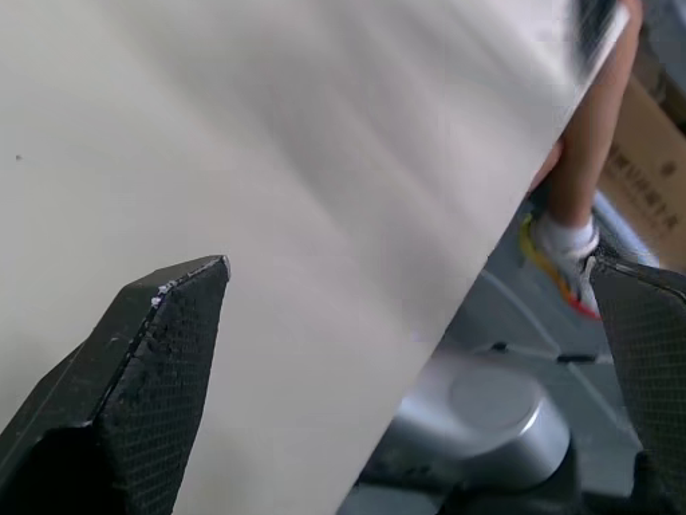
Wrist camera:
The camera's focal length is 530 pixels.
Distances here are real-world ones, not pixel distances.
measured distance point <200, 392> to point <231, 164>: 9.5 centimetres
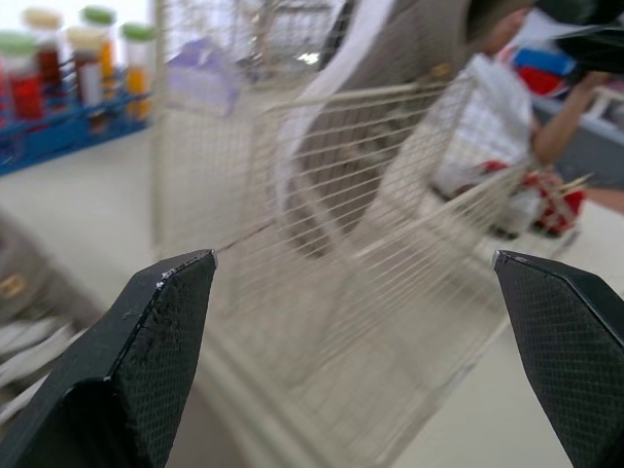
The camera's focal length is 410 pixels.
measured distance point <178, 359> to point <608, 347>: 7.2 centimetres
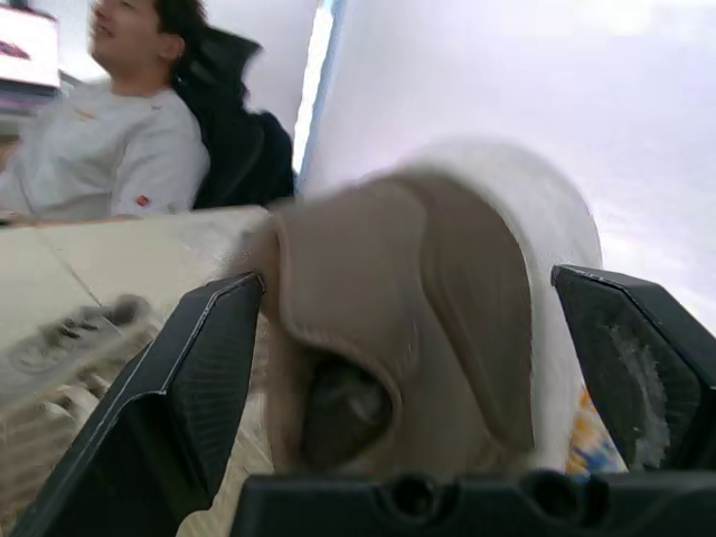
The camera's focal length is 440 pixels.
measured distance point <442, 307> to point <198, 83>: 99.0 centimetres
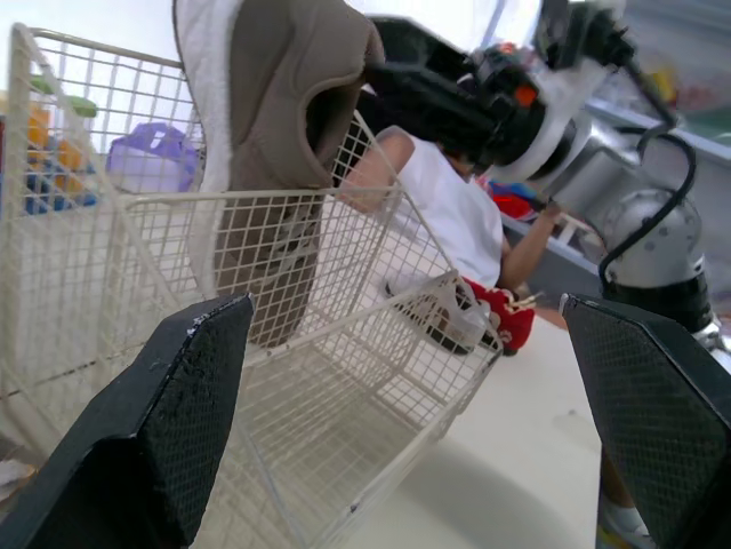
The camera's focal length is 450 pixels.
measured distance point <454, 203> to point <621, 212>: 85.3 centimetres
